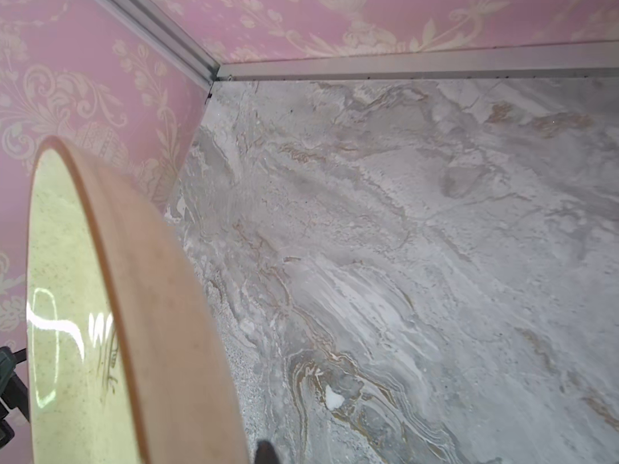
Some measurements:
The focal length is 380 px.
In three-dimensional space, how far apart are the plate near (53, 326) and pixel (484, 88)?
approx. 40.2 cm

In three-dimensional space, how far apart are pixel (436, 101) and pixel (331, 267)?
approx. 18.3 cm

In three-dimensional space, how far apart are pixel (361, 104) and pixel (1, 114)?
approx. 46.8 cm

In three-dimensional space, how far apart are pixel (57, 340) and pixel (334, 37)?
approx. 45.5 cm

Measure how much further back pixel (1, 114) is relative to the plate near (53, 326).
approx. 28.8 cm

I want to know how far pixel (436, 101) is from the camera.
approx. 42.2 cm

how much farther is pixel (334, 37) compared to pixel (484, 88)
approx. 9.3 cm

